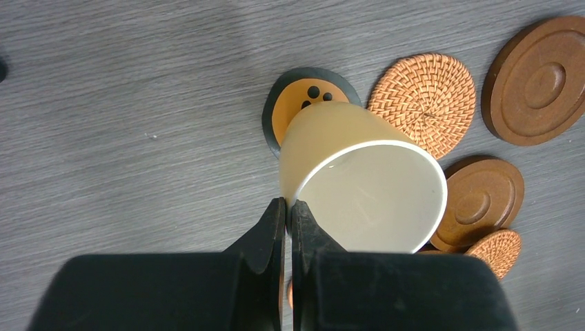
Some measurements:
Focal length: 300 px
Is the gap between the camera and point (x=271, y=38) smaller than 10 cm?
no

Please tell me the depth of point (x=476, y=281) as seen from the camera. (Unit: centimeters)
The image puts point (x=476, y=281) at a depth of 3 cm.

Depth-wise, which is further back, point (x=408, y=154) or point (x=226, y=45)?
Of point (x=408, y=154) and point (x=226, y=45), the one farther from the camera is point (x=226, y=45).

